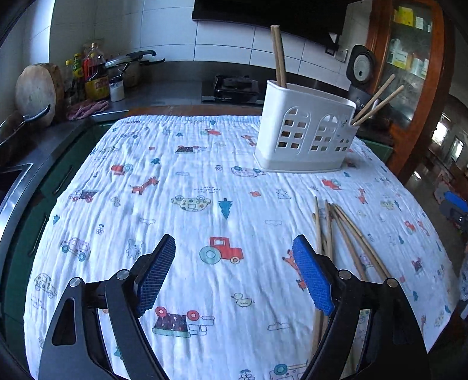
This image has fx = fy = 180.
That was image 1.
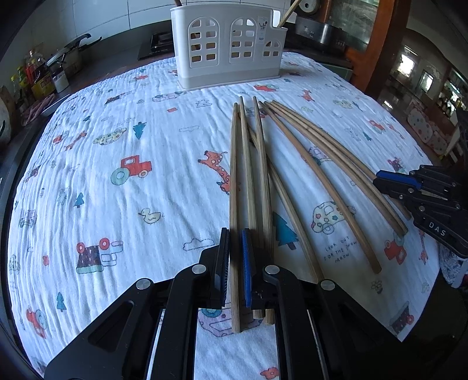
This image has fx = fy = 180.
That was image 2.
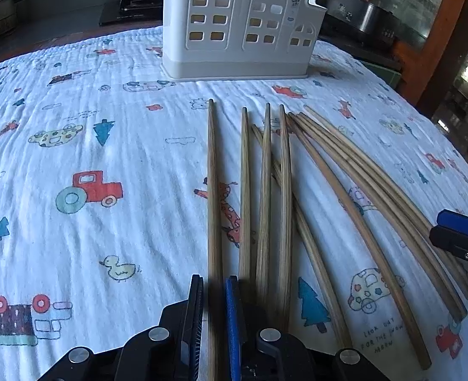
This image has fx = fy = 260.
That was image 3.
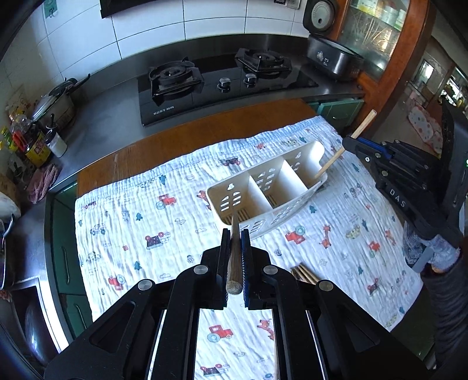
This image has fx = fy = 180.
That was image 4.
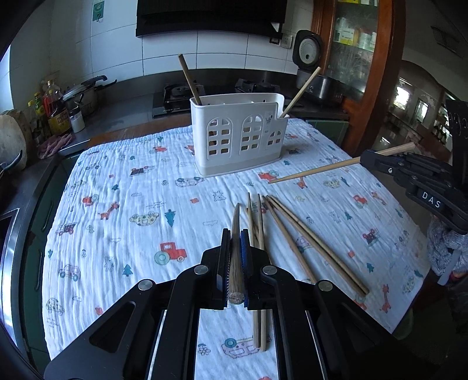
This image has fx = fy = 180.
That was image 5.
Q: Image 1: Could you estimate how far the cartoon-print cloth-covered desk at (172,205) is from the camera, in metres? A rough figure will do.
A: 0.23 m
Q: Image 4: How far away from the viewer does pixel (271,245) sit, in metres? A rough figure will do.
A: 0.33 m
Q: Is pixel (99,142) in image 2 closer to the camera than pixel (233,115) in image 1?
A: yep
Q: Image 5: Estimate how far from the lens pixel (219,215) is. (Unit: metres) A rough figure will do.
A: 0.28 m
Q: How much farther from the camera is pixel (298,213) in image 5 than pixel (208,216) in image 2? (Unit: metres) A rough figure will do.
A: 0.16 m
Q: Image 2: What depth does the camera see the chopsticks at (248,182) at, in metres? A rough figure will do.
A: 0.15 m
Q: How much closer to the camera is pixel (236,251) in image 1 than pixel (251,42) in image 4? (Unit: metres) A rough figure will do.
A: 0.57 m
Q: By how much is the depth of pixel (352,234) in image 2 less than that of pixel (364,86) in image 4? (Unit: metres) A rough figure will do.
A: 0.60 m
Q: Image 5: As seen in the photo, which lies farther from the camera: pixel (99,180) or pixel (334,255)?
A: pixel (99,180)
